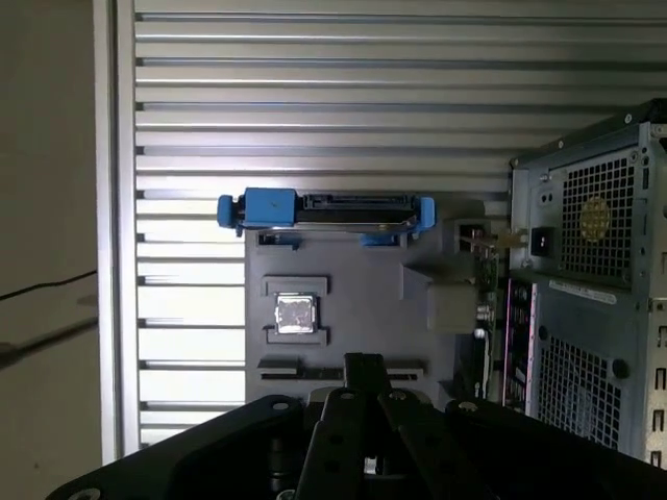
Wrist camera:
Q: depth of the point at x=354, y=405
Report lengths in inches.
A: 4.3
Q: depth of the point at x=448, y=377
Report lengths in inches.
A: 14.8
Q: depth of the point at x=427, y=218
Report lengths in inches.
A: 8.3
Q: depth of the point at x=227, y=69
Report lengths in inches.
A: 14.6
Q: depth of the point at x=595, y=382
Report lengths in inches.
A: 9.8
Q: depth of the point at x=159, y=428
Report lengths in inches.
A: 15.2
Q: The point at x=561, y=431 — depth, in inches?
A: 3.8
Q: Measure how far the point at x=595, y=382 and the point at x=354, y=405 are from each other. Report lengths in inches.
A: 8.4
